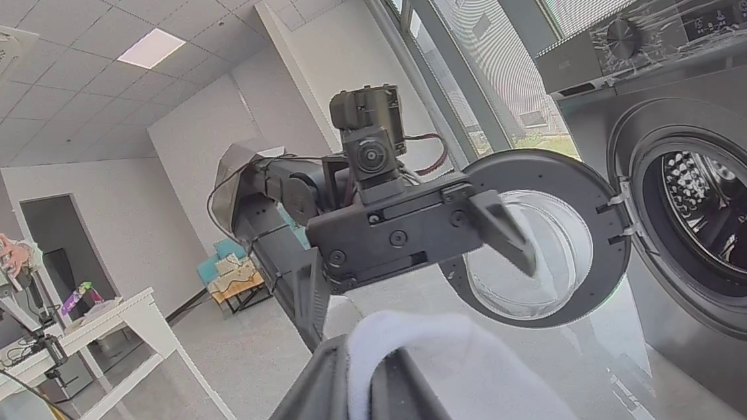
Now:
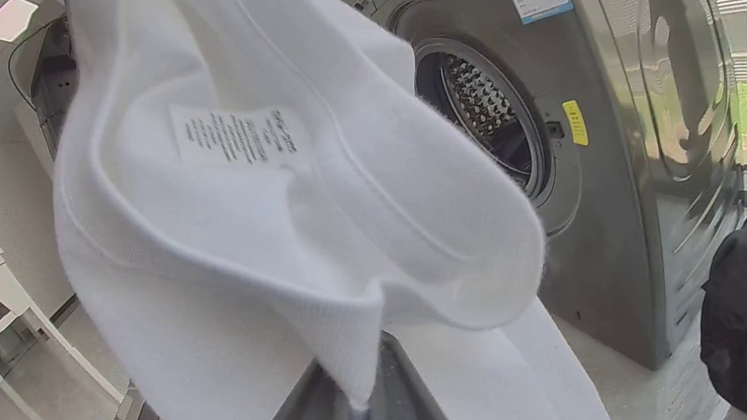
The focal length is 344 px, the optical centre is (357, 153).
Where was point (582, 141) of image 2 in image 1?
out of view
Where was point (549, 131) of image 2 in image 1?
out of view
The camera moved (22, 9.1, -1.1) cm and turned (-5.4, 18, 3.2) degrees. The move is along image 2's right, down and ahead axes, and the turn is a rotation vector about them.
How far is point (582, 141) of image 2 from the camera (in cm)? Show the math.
In image 1: out of view, so can't triangulate
Depth by eye ≈ 34.4 cm
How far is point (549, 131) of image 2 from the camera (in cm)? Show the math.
In image 1: out of view, so can't triangulate
Depth by eye ≈ 39.6 cm
